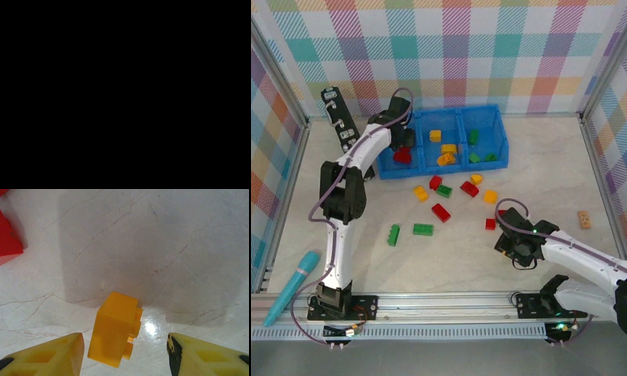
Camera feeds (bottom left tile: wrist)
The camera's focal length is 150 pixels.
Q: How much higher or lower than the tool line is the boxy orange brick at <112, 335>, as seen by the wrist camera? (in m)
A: up: 0.013 m
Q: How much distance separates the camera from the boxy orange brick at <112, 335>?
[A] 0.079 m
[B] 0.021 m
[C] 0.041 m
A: [A] 0.079 m
